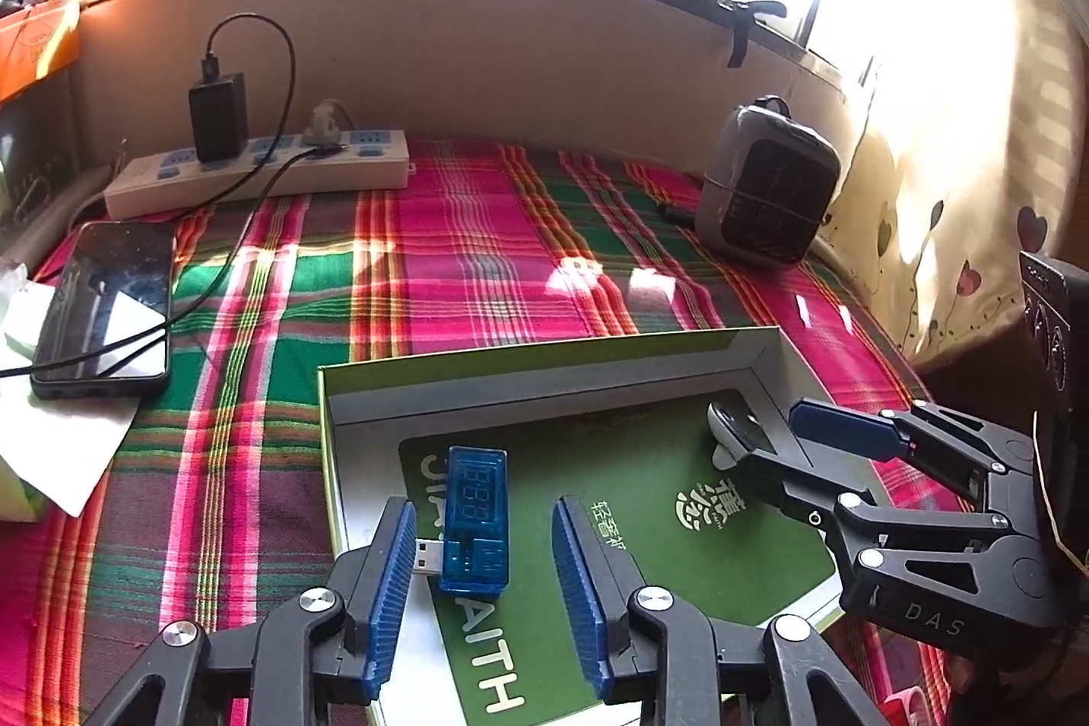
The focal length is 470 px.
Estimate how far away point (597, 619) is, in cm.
7.5
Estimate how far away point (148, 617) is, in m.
0.123
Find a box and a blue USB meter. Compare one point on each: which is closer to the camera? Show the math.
Box: pixel (360, 404), depth ~ 18.2 cm
Blue USB meter: pixel (473, 519), depth ~ 15.5 cm
Depths: 15.5 < 18.2
Answer: blue USB meter
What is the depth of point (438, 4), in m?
0.326
